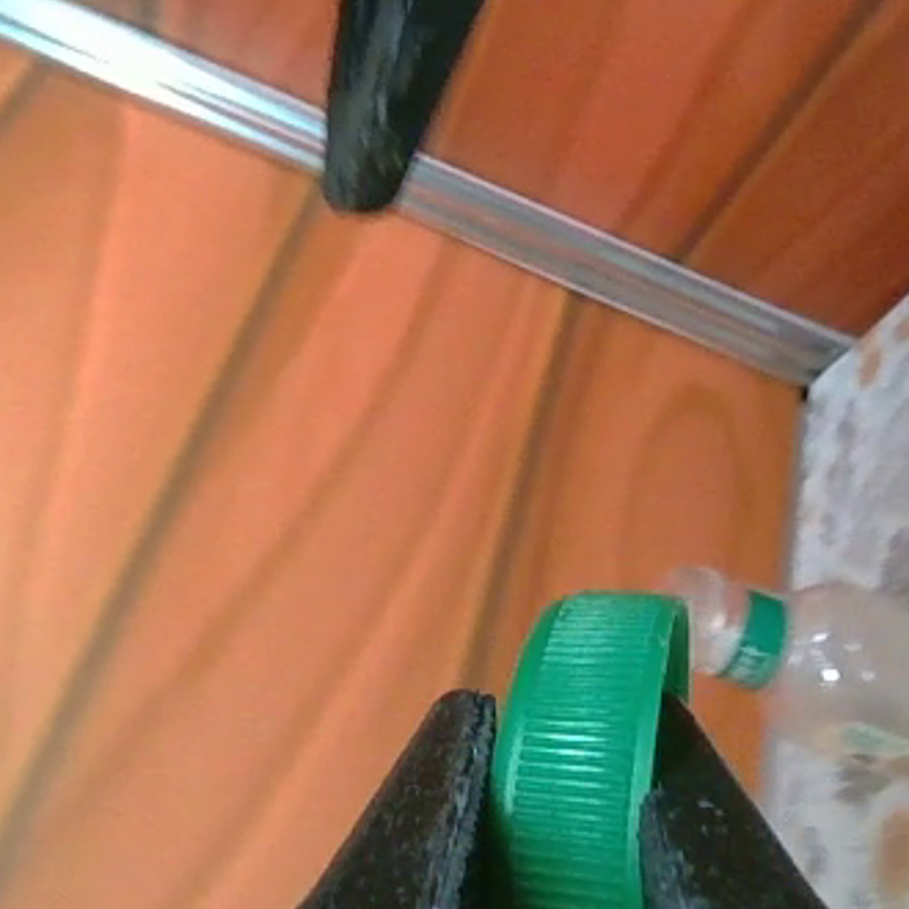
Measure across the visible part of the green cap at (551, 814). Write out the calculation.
Physical span ~ 1.1 cm
Edge pixels: (491, 806), (638, 826)
Span in the image = sqrt((638 - 491)**2 + (826 - 806)**2) = 148 px
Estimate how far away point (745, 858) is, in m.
0.067
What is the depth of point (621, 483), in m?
0.749
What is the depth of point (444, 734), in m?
0.081
